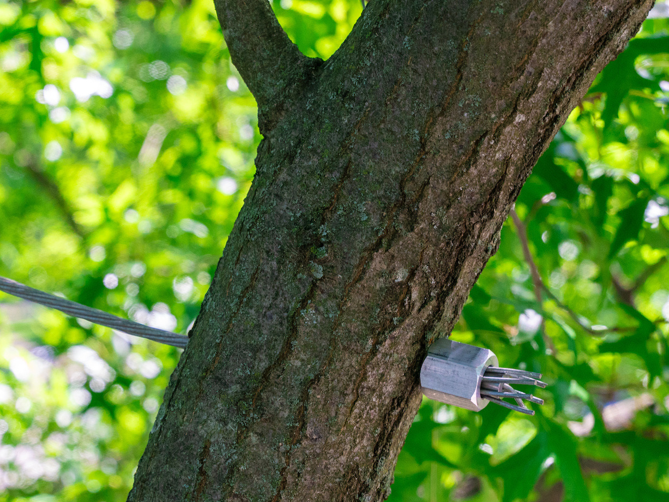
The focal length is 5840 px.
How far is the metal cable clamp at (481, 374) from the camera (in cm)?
297.4
